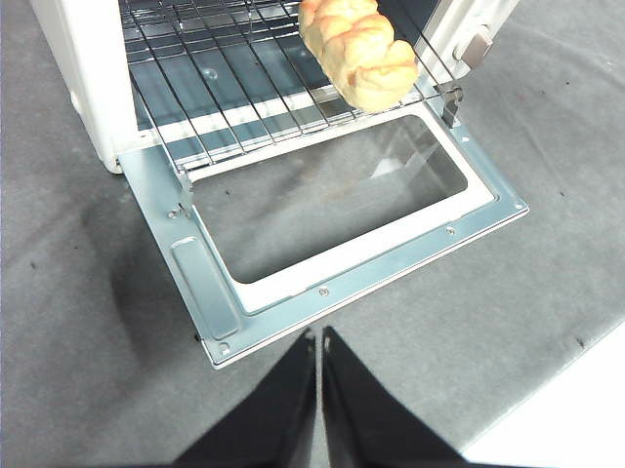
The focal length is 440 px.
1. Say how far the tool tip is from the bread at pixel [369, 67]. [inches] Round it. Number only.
10
